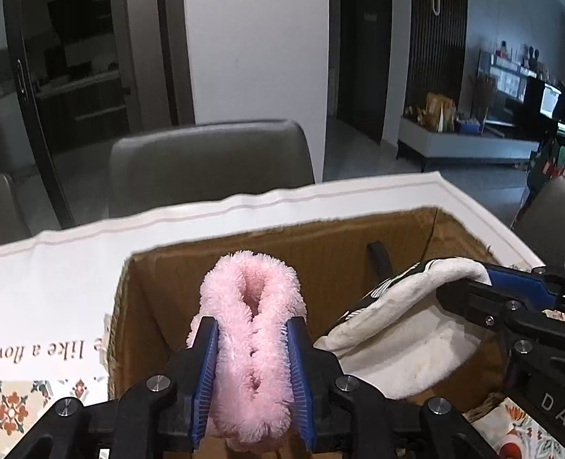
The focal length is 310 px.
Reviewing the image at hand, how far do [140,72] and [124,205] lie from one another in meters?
1.00

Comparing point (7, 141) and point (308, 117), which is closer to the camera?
point (308, 117)

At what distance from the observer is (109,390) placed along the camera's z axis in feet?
0.33

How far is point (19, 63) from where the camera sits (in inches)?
31.29

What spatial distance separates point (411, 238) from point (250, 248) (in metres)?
0.13

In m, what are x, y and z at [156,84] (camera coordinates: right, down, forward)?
(-0.527, -0.640, 1.151)

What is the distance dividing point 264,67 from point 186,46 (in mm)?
326

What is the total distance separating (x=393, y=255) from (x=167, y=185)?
40.2 cm

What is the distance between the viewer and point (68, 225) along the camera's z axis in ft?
4.35

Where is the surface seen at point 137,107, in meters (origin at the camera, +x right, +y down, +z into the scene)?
(-0.668, -0.592, 1.267)

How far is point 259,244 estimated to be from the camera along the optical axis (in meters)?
0.19

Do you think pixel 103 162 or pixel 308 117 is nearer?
pixel 308 117

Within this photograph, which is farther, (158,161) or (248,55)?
(248,55)

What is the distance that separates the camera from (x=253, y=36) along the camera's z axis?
3.427 feet

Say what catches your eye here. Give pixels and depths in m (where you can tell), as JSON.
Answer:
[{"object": "white sock", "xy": [401, 358], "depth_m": 0.137}, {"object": "open cardboard box", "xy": [255, 243]}, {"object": "fluffy pink sock", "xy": [250, 358], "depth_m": 0.102}, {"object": "white band", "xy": [4, 288]}]

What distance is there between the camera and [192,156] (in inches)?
19.90

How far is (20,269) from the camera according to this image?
355 mm

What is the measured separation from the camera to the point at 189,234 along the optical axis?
434mm
